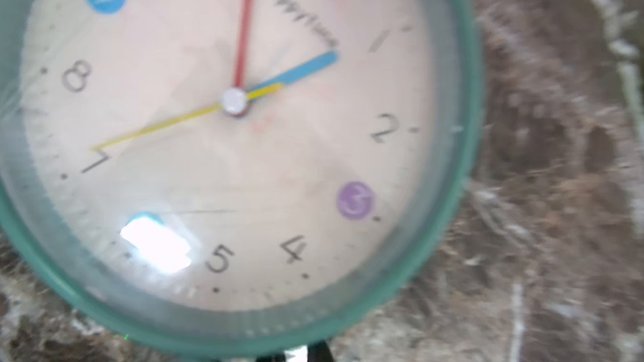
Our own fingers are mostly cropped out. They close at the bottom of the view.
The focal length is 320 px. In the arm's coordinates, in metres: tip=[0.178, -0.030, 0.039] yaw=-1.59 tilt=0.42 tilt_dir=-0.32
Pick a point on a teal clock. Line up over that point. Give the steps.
Teal clock: pixel (218, 64)
Where the gripper would land: (285, 310)
Error right in the picture ≈ -0.023 m
Error up in the picture ≈ 0.082 m
Picture right, in the arm's axes = (cos(yaw), sin(yaw)) = (cos(-1.59), sin(-1.59)) = (-0.019, -1.000)
Picture up, in the arm's axes = (-sin(yaw), cos(yaw)) = (1.000, -0.019)
Move = error right × picture right + error up × picture up = -0.023 × (-0.019, -1.000) + 0.082 × (1.000, -0.019) = (0.082, 0.021) m
Target = tip + move = (0.178, -0.030) + (0.082, 0.021) = (0.260, -0.009) m
Length of the move = √(0.082² + 0.021²) = 0.085 m
Already lined up (within 0.02 m)? 0.085 ≥ 0.02, so no
